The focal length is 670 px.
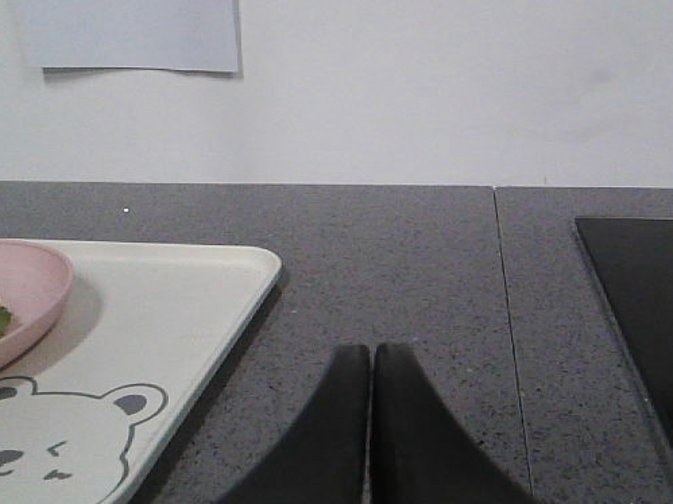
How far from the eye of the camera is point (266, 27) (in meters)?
0.618

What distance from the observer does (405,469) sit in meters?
0.077

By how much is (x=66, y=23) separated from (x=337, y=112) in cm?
26.8

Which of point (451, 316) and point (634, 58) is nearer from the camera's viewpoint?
point (451, 316)

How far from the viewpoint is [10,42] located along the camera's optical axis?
0.665 meters

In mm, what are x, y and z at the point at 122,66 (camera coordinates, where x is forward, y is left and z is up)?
(650, 206, 179)

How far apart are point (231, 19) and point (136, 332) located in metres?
0.340

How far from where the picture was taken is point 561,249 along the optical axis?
0.487m

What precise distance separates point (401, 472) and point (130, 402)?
0.283 m

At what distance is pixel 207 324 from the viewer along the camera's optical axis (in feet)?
1.324

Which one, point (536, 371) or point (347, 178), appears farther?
point (347, 178)

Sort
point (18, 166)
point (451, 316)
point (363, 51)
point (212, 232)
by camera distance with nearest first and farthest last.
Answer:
point (451, 316), point (212, 232), point (363, 51), point (18, 166)

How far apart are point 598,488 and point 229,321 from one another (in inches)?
8.79

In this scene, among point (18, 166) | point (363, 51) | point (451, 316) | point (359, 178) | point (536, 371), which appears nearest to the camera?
point (536, 371)

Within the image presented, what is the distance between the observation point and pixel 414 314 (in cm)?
40.6

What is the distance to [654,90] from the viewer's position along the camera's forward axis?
57.9 cm

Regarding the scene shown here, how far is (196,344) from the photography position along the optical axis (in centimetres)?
38.1

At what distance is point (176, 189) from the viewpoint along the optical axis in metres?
0.674

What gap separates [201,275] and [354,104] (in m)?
0.252

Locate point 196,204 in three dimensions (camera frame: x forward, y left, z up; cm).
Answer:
(63.1, 13.1, 4.5)

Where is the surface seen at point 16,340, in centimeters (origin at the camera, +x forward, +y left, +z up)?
(34.9, 16.0, -4.4)

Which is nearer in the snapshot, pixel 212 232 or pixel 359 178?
pixel 212 232

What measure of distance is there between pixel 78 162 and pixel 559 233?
1.590 ft
